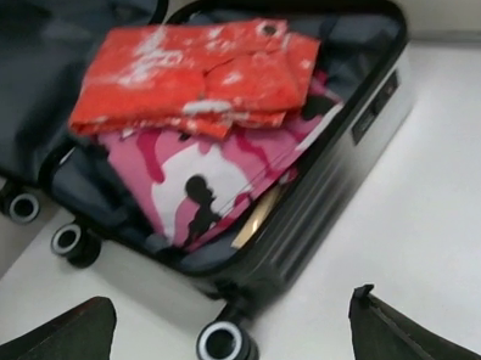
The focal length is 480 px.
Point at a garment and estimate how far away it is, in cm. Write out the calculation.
Pixel: (203, 80)
Endpoints: (84, 78), (309, 78)
Apparent size = 309 − 84 = 225 px
True size ≈ 28.8 cm
Depth = focal length × true size ÷ apparent size = 480 × 28.8 ÷ 225 = 61.4 cm
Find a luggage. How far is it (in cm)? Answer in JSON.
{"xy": [4, 9], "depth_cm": 69.0}
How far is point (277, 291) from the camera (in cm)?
52.9
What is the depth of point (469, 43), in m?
0.631
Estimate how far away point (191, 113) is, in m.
0.552
